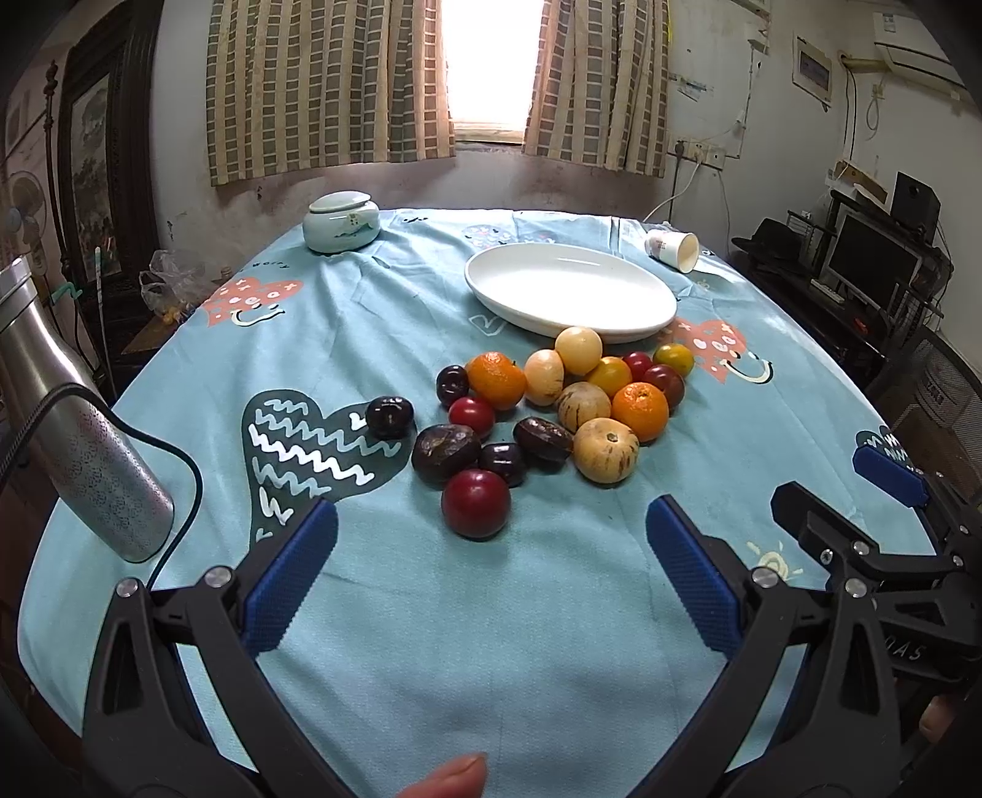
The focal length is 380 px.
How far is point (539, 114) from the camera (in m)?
0.884
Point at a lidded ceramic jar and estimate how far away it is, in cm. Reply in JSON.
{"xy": [341, 221], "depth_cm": 52.8}
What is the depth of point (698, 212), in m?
1.149
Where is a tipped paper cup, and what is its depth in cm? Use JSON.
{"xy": [672, 246], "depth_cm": 54.9}
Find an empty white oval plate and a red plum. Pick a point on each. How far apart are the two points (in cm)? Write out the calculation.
Empty white oval plate: at (571, 289), depth ≈ 46.8 cm
Red plum: at (476, 504), depth ≈ 20.0 cm
Difference across the image ≈ 22.2 cm
Depth difference = 46.8 − 20.0 = 26.8 cm
Distance = √(difference across the image² + depth difference²) = √(22.2² + 26.8²) = 34.8 cm
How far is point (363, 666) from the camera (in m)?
0.144
